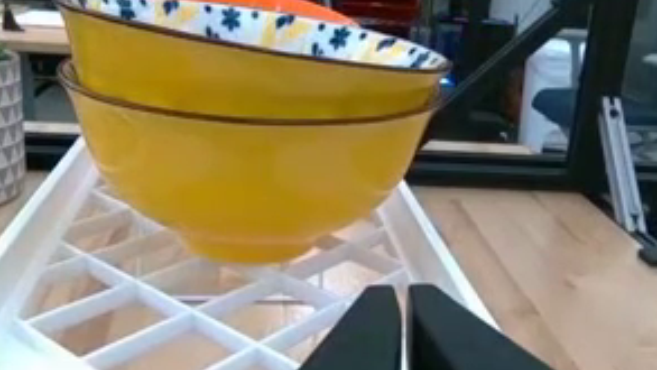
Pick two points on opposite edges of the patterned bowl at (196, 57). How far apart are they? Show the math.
Real size ≈ 9.7 cm
Edges: (72, 43), (438, 84)
Size in pixels = √((438 − 72)² + (84 − 43)²) = 368 px
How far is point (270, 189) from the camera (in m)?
0.188
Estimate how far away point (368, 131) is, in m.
0.187
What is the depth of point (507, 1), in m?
3.822
